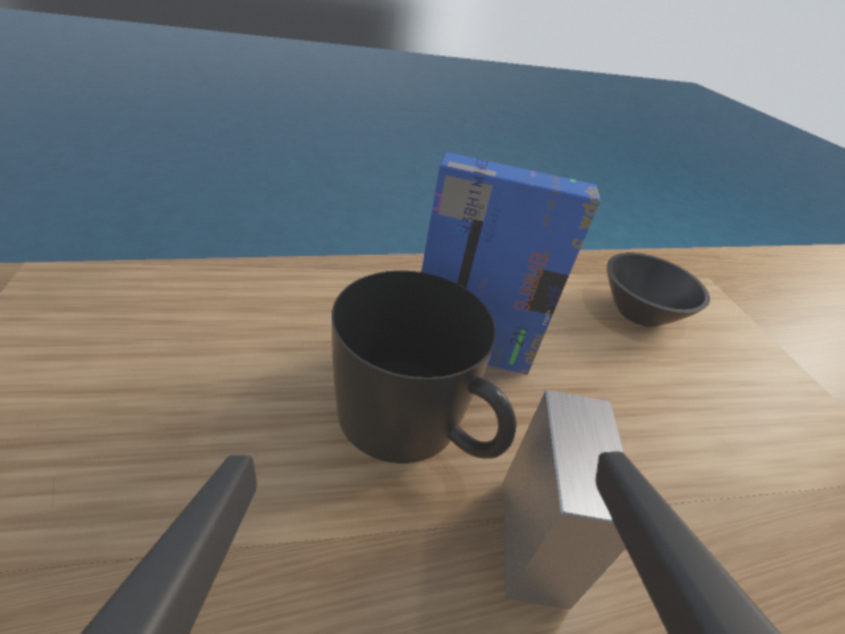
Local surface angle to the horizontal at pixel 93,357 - 0°
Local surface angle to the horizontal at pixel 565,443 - 0°
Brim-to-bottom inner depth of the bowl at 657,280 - 0.03 meters
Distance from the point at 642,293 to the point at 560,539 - 0.33 meters
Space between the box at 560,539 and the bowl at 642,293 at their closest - 0.19 meters
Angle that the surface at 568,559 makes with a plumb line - 0°
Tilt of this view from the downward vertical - 51°
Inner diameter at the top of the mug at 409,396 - 0.09 meters
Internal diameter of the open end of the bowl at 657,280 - 0.08 meters
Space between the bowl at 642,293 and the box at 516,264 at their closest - 0.10 meters
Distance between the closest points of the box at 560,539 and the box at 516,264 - 0.10 meters
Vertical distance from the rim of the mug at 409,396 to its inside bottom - 0.07 meters
